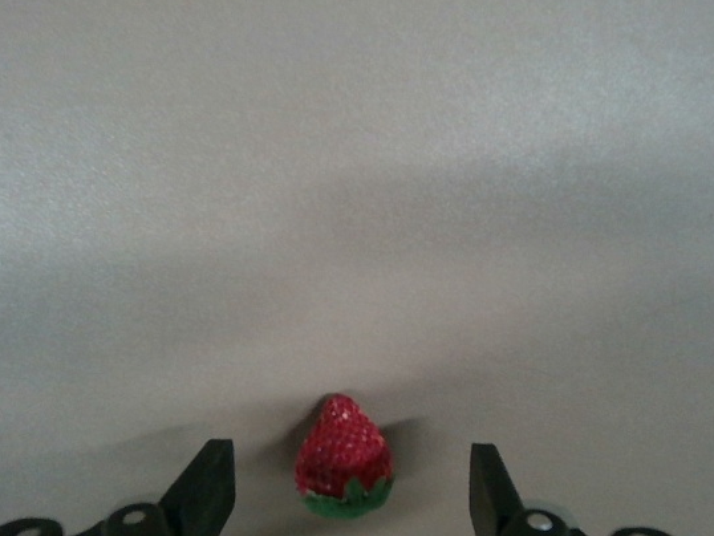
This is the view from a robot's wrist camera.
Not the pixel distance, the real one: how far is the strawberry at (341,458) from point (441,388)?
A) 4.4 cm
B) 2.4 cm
A) 4.4 cm
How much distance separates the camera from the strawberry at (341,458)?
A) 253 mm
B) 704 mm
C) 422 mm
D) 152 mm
D) 152 mm
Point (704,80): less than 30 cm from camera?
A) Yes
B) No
A) Yes
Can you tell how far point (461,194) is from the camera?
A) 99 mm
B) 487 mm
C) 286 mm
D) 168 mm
D) 168 mm
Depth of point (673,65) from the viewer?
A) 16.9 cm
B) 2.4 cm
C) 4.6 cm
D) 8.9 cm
A) 16.9 cm
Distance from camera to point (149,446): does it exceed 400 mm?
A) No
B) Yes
A) No
